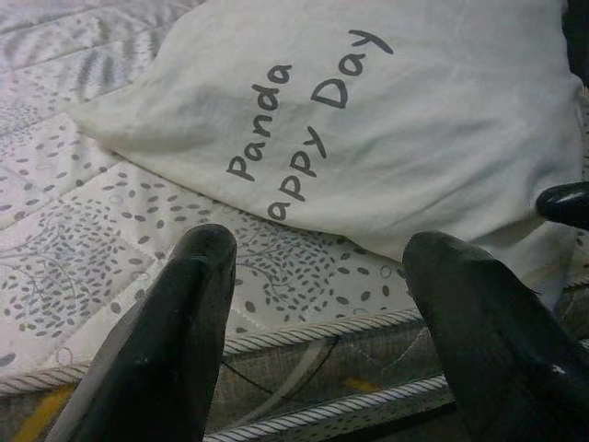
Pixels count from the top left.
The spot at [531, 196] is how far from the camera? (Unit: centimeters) around 22.0cm
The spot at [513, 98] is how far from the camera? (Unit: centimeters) around 23.0cm
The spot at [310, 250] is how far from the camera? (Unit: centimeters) around 28.2cm
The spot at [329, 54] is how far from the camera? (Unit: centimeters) around 25.3cm
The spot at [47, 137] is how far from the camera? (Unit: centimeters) around 33.8cm
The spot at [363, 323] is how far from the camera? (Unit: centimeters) around 24.7cm
